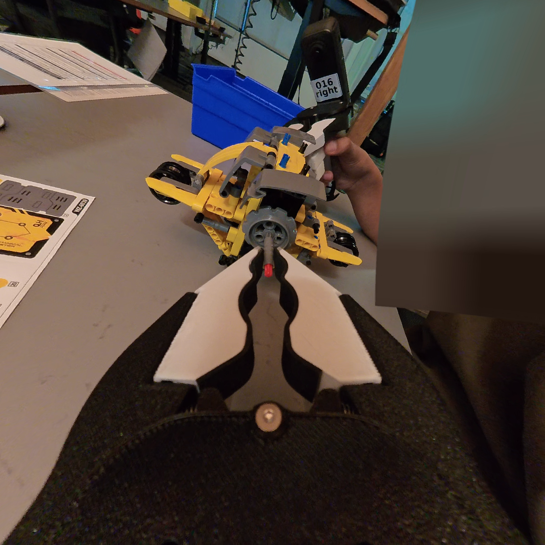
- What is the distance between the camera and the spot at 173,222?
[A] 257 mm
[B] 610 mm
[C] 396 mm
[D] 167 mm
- A
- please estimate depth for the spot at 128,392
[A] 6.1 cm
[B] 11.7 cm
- A
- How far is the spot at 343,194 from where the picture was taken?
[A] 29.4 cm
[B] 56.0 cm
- B
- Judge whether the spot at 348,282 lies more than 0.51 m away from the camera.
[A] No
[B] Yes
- A
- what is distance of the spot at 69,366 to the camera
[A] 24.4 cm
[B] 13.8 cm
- B
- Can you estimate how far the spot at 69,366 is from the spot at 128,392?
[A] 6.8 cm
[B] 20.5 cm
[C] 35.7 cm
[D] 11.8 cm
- D
